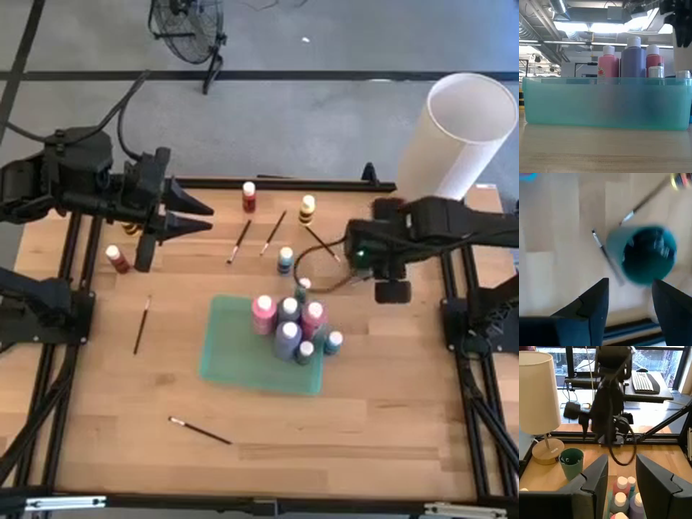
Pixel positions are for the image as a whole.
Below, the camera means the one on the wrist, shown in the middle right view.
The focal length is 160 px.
(1) can u tell if the teal cup seen at 647,255 is left or right of gripper
Reply in plain English.
Solution: To line up with the teal cup seen at 647,255, the gripper must shift right.
(2) How far ahead of the fingertips, in the direction they point, is the teal cup seen at 647,255? Round it. Reply in plain English.
Solution: The gripper's remaining advance to be level with the teal cup seen at 647,255 is 0.14 m.
